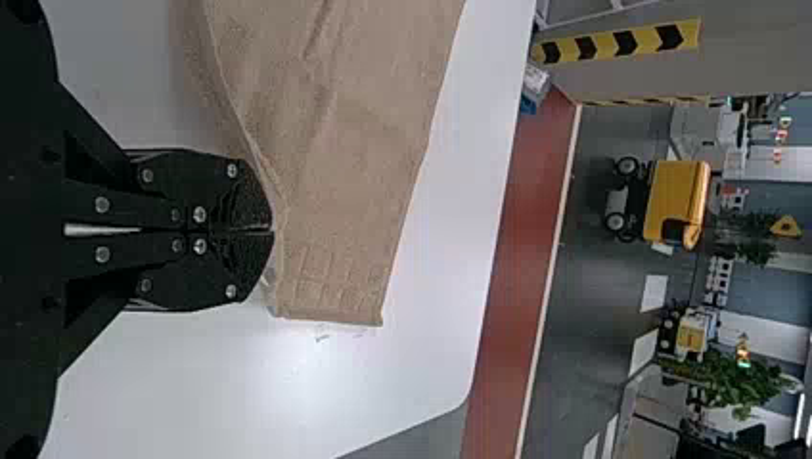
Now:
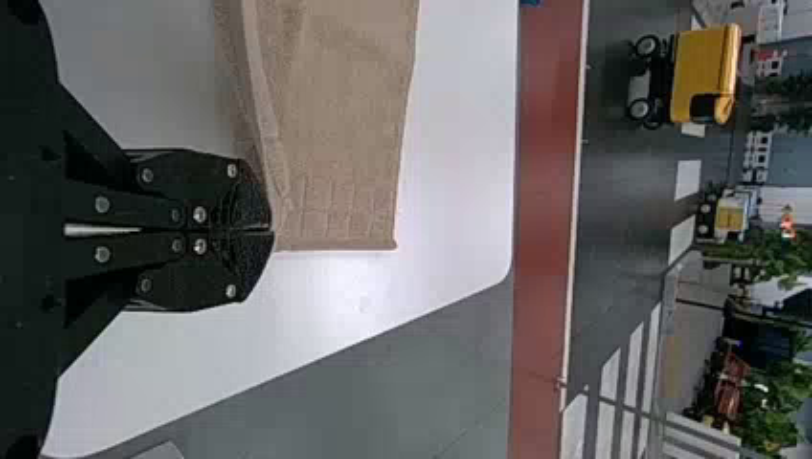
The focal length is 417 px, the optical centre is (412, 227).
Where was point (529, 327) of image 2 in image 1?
[483, 426]
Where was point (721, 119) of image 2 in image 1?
[688, 245]
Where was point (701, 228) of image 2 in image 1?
[663, 343]
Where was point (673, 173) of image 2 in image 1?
[641, 285]
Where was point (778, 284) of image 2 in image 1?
[732, 412]
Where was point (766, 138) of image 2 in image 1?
[727, 265]
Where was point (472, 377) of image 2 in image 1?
out of view
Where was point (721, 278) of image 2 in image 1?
[678, 396]
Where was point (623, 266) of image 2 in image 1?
[584, 372]
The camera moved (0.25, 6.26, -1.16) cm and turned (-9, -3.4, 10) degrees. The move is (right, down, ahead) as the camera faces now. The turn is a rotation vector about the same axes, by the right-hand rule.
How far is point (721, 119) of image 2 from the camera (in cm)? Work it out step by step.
In image 1: (688, 245)
Lens distortion: small
Corrected for the turn = (688, 245) rotated by (9, 3.4, -10) degrees = (723, 125)
Parallax in y = 125 - 119 = 6 px, too small to triangulate
Depth ≈ 337.4 cm
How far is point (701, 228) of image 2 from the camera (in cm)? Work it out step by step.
In image 1: (663, 343)
Lens distortion: small
Corrected for the turn = (663, 343) rotated by (9, 3.4, -10) degrees = (703, 231)
Parallax in y = 231 - 228 = 3 px, too small to triangulate
Depth ≈ 746.5 cm
